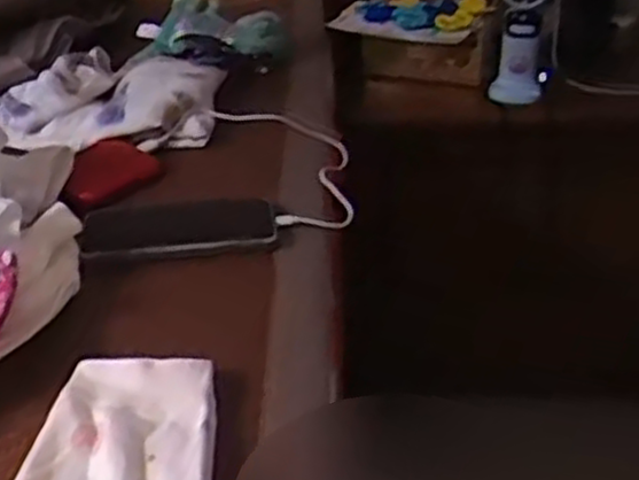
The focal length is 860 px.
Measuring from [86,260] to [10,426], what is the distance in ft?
0.536

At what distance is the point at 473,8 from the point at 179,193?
0.472 meters

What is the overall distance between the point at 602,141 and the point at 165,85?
542 millimetres

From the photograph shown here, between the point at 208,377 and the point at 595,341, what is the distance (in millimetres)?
881

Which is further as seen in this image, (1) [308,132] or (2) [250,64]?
(2) [250,64]

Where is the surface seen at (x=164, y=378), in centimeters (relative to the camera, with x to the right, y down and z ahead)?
(-9.8, 8.7, 53.9)

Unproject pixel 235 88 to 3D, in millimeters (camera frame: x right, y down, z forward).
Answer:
(-98, -177, 1007)

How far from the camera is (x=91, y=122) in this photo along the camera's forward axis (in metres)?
0.868

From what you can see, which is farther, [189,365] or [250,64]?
[250,64]

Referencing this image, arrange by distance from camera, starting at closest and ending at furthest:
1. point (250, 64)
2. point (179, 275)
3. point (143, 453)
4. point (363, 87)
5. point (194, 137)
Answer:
point (143, 453) → point (179, 275) → point (194, 137) → point (250, 64) → point (363, 87)

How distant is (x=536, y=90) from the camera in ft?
3.433

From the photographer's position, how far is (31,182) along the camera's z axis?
764 mm

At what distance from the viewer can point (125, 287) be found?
669 millimetres

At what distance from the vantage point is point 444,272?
3.961 ft

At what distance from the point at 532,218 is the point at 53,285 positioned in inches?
27.91

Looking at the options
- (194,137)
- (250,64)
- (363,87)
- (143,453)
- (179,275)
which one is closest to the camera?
(143,453)

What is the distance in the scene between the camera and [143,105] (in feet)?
2.822

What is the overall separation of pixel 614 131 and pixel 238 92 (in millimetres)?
462

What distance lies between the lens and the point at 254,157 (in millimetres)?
876

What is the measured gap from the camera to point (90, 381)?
54.6 centimetres

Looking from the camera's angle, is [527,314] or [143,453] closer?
[143,453]

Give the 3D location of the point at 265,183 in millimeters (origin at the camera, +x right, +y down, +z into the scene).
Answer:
(-56, -59, 884)

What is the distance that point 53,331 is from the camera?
625 mm
